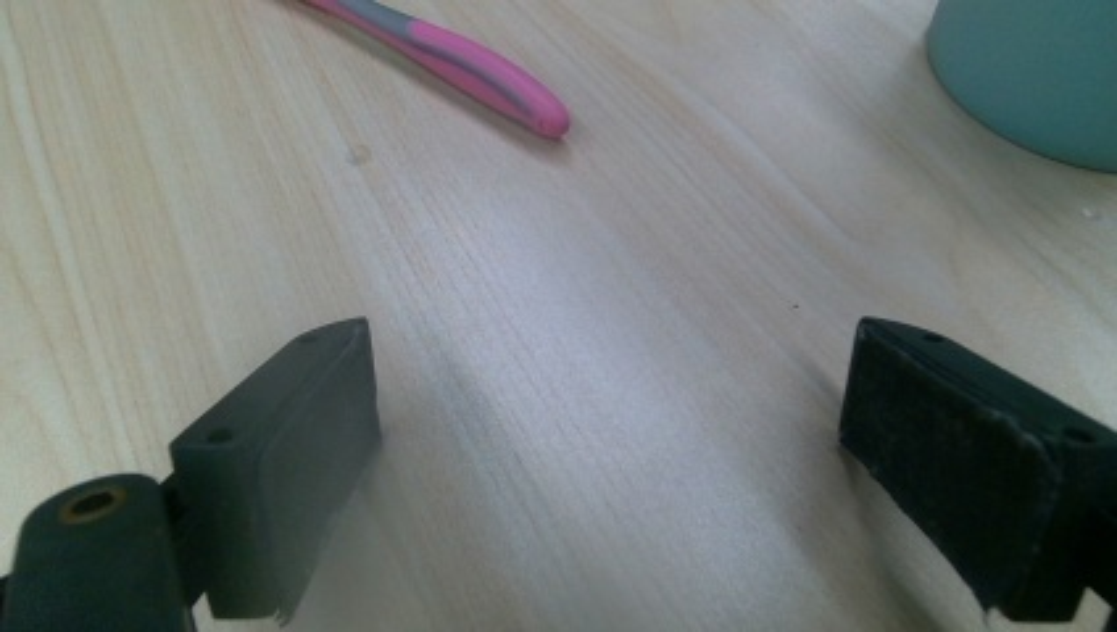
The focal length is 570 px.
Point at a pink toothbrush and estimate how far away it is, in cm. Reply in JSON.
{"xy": [451, 56], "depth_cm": 13.6}
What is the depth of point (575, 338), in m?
0.111
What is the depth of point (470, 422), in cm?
10.4
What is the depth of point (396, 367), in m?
0.109
